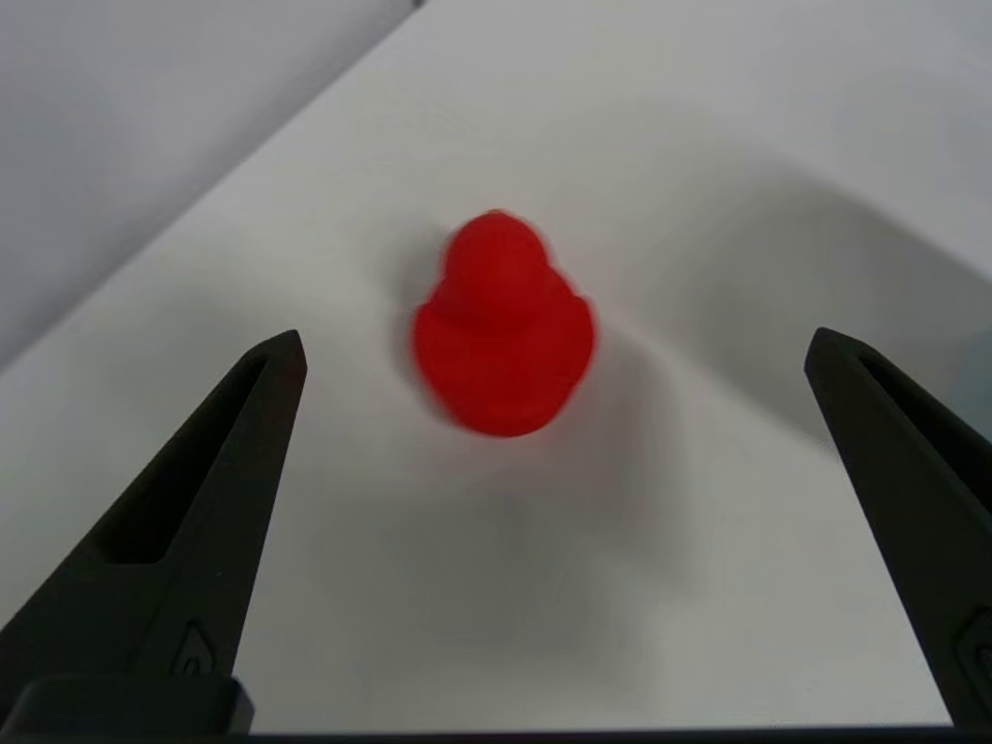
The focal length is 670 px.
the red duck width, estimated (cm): 4.5
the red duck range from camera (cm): 16.5
